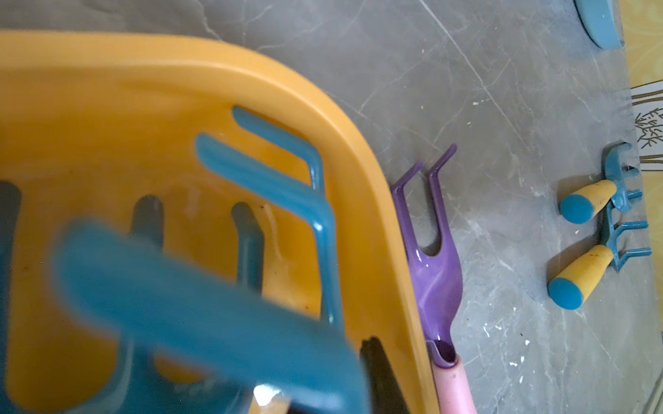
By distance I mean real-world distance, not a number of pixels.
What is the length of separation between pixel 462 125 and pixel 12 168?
0.225 metres

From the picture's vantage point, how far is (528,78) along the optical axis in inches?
10.46

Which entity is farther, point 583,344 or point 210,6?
point 583,344

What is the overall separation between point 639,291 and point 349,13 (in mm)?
501

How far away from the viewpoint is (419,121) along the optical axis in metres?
0.192

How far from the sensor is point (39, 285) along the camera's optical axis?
0.332ft

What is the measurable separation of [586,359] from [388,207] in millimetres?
347

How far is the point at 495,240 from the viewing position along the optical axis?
0.768ft

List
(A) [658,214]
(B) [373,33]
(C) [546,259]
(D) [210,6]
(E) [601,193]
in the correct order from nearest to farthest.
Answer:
(D) [210,6]
(B) [373,33]
(C) [546,259]
(E) [601,193]
(A) [658,214]

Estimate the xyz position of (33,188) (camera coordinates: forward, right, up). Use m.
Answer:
(0.099, -0.090, 0.006)

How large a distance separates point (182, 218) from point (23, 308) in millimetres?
48

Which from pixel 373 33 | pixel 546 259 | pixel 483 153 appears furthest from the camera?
pixel 546 259

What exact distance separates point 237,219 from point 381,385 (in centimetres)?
7.8

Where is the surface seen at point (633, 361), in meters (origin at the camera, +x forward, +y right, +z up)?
(0.386, 0.364, -0.173)

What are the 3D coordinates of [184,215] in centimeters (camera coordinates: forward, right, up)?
(12.0, -5.5, -0.2)

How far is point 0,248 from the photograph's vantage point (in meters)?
0.086

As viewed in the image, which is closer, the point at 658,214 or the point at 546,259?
the point at 546,259

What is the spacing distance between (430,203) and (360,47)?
0.319ft

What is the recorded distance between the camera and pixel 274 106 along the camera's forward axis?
0.081 m

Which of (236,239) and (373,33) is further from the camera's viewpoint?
(373,33)

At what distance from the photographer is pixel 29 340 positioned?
10.1 centimetres

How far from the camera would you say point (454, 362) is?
0.601 feet

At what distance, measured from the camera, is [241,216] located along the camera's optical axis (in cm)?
12.7
